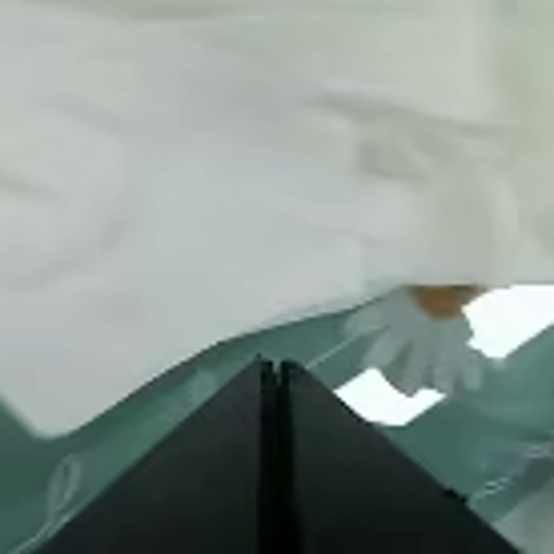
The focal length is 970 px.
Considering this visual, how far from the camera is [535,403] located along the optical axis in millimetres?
493

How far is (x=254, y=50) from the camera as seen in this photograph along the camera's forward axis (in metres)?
0.380

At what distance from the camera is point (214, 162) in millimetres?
380

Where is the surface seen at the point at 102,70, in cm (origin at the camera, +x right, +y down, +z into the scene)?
(-6.3, -7.5, 35.0)

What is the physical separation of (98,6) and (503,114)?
205mm

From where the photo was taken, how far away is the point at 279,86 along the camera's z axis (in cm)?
38.9

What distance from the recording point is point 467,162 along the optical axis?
0.446m

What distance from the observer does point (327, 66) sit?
0.399 m

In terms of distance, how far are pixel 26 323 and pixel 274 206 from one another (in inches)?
4.36

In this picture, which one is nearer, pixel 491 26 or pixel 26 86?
pixel 26 86

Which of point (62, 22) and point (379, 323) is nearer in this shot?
point (62, 22)

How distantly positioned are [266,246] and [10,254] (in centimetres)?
10.5

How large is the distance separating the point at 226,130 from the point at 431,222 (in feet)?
0.375

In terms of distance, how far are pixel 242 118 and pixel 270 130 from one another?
0.014 m

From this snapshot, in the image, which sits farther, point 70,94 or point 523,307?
point 523,307

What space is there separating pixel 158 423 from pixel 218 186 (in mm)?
97

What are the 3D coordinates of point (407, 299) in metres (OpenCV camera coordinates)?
(0.060, 0.010, 0.441)

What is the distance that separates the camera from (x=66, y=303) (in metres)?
0.359

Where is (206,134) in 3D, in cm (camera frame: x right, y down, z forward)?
(-2.7, -5.6, 37.6)

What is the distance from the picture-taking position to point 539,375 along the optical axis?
0.492 metres

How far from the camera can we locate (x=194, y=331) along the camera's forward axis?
0.388 m
